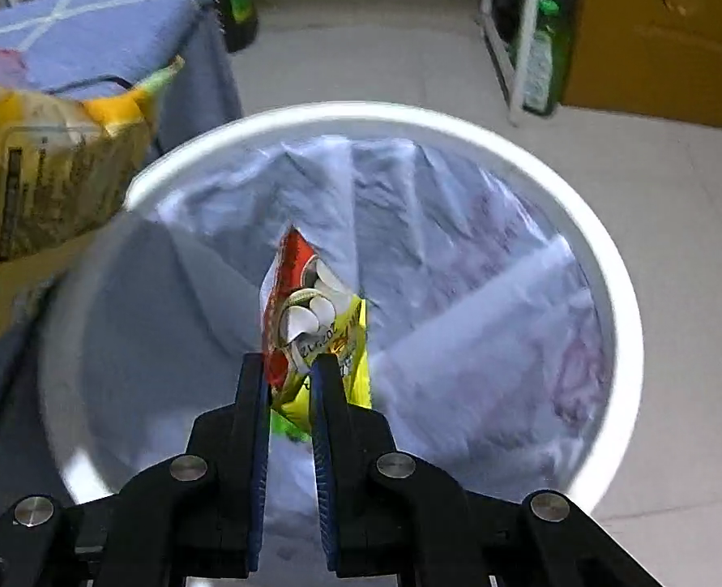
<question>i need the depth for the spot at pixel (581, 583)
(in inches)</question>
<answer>Approx. 2.2 inches.</answer>
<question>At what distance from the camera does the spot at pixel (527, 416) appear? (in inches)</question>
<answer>Approx. 8.5 inches.</answer>
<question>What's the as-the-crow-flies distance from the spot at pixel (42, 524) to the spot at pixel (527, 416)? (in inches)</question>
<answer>Approx. 7.9 inches.</answer>
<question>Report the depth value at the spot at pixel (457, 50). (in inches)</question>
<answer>Approx. 42.8 inches.</answer>
